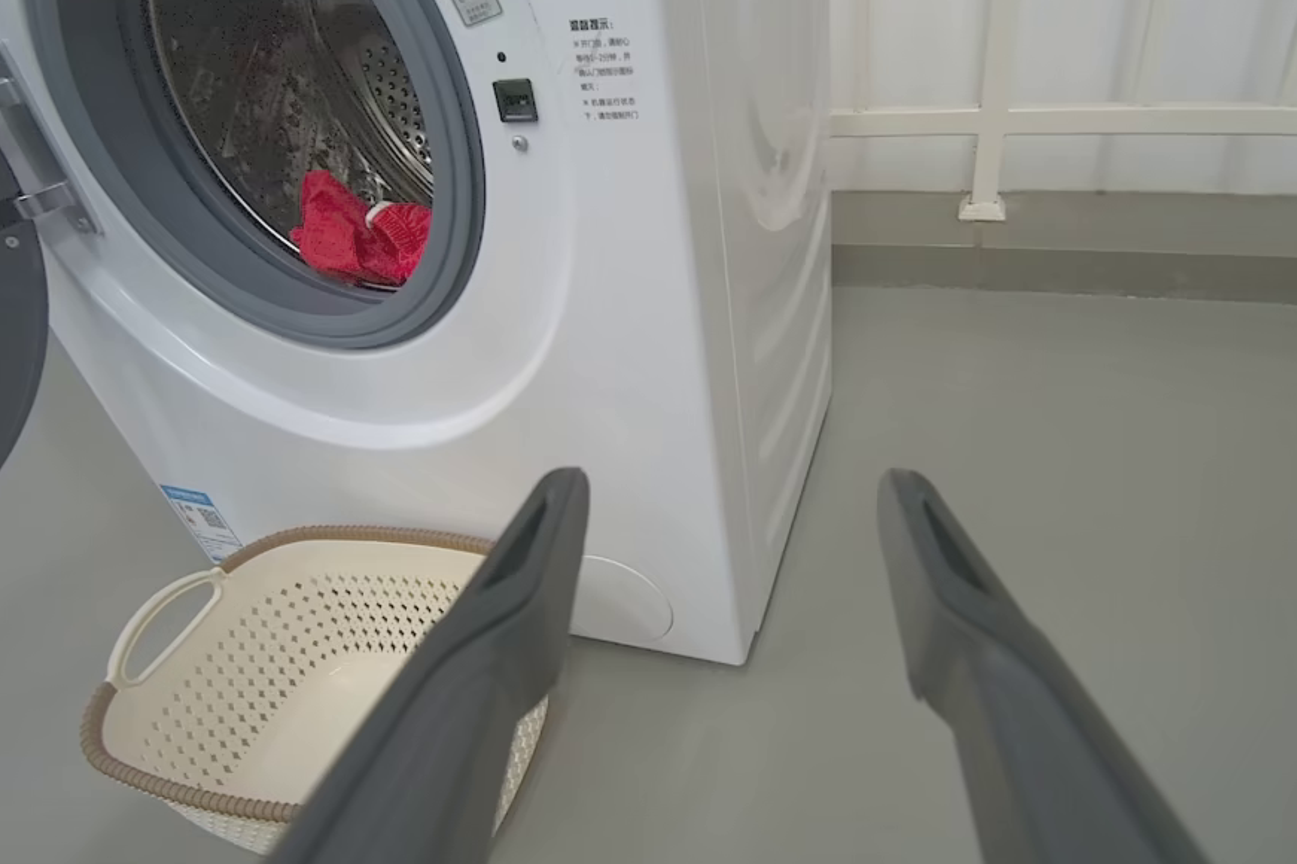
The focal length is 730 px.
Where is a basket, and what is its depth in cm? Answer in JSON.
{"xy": [216, 732], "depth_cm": 56.0}
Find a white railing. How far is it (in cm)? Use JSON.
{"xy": [1144, 116], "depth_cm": 99.3}
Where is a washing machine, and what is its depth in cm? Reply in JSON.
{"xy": [495, 24], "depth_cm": 36.3}
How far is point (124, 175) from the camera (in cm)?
50.3
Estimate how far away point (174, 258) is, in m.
0.531
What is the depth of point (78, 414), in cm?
107.7
